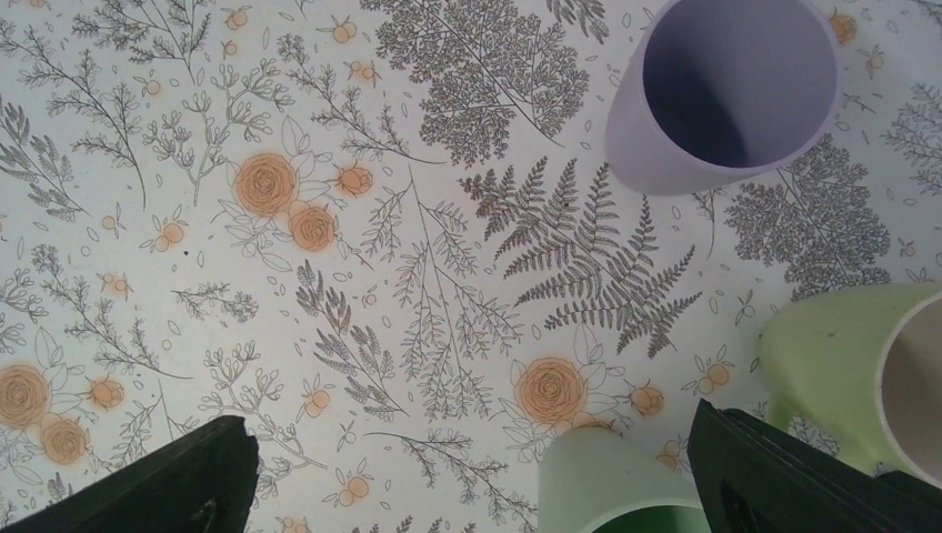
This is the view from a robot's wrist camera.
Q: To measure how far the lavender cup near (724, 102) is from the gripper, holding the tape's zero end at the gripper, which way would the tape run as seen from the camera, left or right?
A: right
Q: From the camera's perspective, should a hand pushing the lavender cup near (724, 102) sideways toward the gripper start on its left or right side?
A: right
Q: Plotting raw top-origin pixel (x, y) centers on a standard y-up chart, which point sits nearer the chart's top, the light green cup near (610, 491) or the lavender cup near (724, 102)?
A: the light green cup
